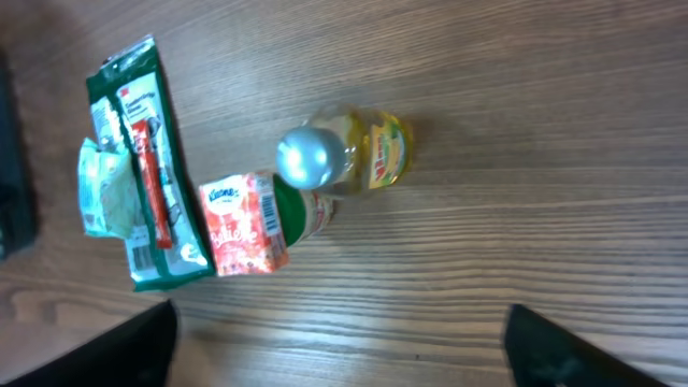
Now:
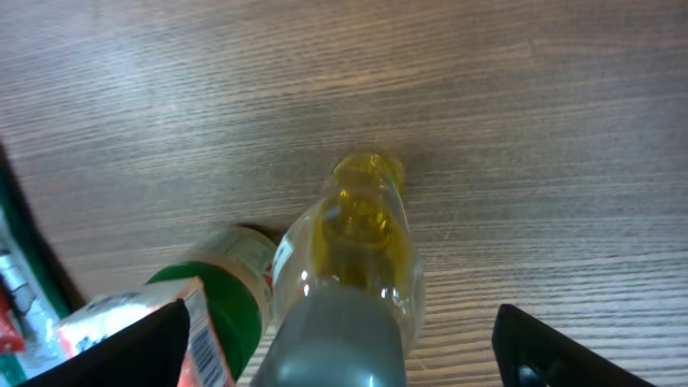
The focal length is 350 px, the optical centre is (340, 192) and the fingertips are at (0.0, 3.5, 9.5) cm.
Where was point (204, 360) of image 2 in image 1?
[268, 212]
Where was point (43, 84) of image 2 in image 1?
[202, 82]
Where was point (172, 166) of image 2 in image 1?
[267, 130]
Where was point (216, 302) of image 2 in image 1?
[279, 189]
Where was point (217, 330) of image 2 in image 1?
[277, 203]
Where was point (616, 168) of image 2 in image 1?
[575, 127]
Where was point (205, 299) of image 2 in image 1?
[272, 182]
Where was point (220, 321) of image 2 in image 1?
[280, 199]
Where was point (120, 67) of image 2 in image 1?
[244, 69]
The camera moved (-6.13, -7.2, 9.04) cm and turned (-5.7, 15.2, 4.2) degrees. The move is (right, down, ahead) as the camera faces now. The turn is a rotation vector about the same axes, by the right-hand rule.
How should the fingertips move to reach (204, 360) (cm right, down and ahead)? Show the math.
Same point in image 1: (268, 212)
Lens distortion: small
Corrected for the turn = (268, 212) rotated by (5.7, -15.2, -4.2) degrees = (164, 187)
Disparity in y = 187 - 360 = -173 px
Pixels from centre = 187 - 192 = -5 px
Depth = (focal length · move down - pixels from centre · move ahead) / disparity = (350 · (-7.2) - (-5) · 9.04) / (-173) = (-2520 - (-45.2)) / (-173) = -2474.8 / (-173) = 14.3 cm
Right of the camera = (x - centre x) · depth / focal length = (204 - 340) · 14.3 / 350 = -5.6 cm
Down from the camera = (y - centre y) · depth / focal length = (360 - 192) · 14.3 / 350 = 6.9 cm
Offset = (right, down, depth) - fingertips = (-5.6, 6.9, 14.3) - (0.0, 3.5, 9.5) = (-5.6, 3.4, 4.8) cm
Would closing now pinch that exact spot? no
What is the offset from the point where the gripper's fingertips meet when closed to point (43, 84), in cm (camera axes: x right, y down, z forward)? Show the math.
Same point in image 1: (202, 82)
Lens distortion: small
Corrected for the turn = (202, 82) rotated by (5.7, -15.2, -4.2) degrees = (59, 36)
Disparity in y = 36 - 84 = -48 px
Pixels from centre = 36 - 192 = -156 px
Depth = (focal length · move down - pixels from centre · move ahead) / disparity = (350 · (-7.2) - (-156) · 9.04) / (-48) = (-2520 - (-1410.24)) / (-48) = -1109.76 / (-48) = 23.1 cm
Right of the camera ≈ -19.9 cm
Down from the camera ≈ -7.3 cm
Offset = (right, down, depth) - fingertips = (-19.9, -7.3, 23.1) - (0.0, 3.5, 9.5) = (-19.9, -10.8, 13.6) cm
Would closing now pinch that exact spot? no
